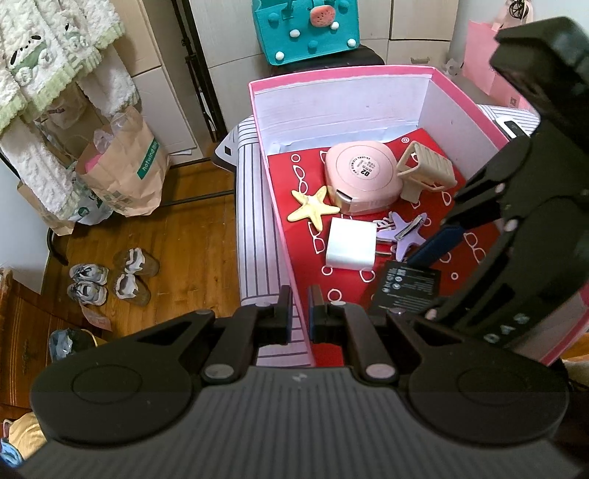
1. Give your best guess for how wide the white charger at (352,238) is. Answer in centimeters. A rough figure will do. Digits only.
4
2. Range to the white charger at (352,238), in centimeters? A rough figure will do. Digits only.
23
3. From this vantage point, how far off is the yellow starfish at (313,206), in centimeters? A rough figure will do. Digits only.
26
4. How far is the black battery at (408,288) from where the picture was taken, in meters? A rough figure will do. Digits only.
0.19
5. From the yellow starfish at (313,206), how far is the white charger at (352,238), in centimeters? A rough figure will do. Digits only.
5
